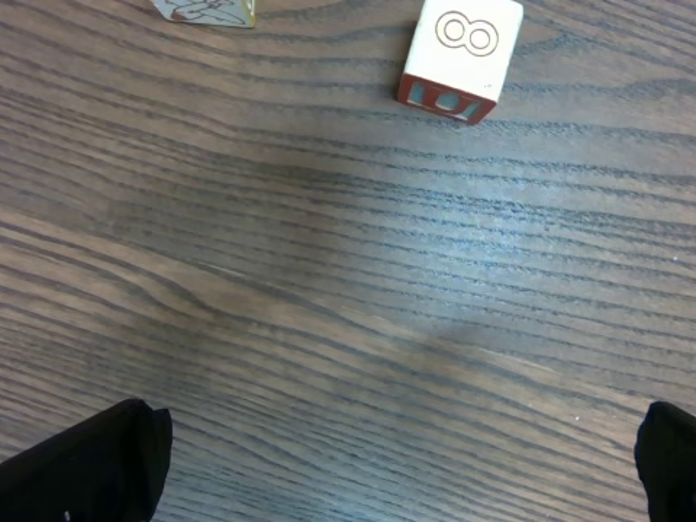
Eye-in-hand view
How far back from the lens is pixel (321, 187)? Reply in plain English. About 17.1 centimetres from the camera.
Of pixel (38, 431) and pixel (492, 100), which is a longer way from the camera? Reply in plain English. I think pixel (38, 431).
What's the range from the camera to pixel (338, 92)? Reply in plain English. Estimated at 16.9 centimetres.
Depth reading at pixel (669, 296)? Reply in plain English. Pixel (669, 296) sits about 16.8 centimetres away.
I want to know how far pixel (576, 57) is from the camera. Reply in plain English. 16.6 centimetres.
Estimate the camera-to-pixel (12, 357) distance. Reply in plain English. 17.6 centimetres or so.
